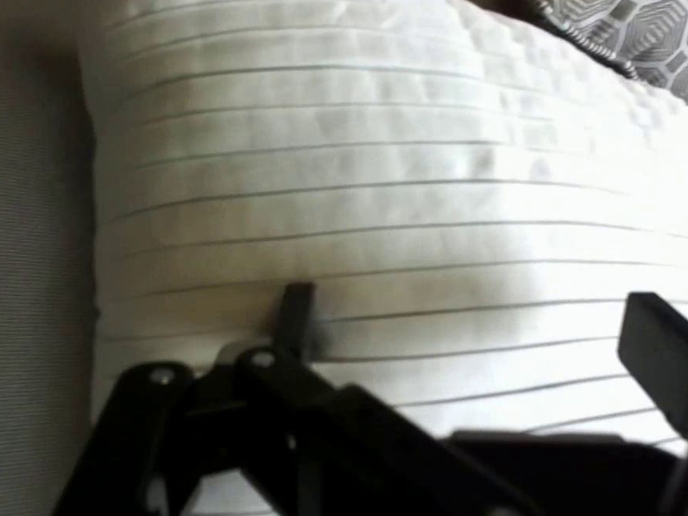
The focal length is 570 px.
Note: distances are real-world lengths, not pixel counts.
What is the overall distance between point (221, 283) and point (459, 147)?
0.291 feet

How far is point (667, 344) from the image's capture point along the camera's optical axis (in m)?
0.135

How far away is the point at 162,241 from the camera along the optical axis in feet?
0.532

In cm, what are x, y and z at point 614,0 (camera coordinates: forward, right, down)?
(35.5, 16.9, -16.1)

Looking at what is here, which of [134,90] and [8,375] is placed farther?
[8,375]

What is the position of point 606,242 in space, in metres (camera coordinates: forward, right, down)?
(0.210, 0.097, -0.006)

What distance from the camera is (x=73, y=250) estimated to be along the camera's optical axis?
0.741ft

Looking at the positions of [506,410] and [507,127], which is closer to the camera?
[506,410]

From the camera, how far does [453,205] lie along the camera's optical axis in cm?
17.9

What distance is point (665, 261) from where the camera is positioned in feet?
0.754

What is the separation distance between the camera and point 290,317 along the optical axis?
13.4cm

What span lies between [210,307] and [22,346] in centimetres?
9.6

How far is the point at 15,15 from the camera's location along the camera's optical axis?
239mm

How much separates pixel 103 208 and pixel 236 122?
5.1 centimetres

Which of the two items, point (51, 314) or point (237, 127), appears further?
point (51, 314)

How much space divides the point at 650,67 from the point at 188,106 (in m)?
0.350

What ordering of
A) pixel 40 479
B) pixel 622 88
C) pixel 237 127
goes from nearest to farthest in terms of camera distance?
pixel 237 127
pixel 40 479
pixel 622 88

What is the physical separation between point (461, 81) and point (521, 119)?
0.028m

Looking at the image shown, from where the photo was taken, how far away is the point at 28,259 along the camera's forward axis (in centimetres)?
21.7

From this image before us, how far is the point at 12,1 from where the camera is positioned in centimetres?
24.0

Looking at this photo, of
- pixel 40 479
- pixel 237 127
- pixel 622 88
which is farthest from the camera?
pixel 622 88

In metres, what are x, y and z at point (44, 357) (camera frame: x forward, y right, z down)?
(0.212, -0.110, 0.036)
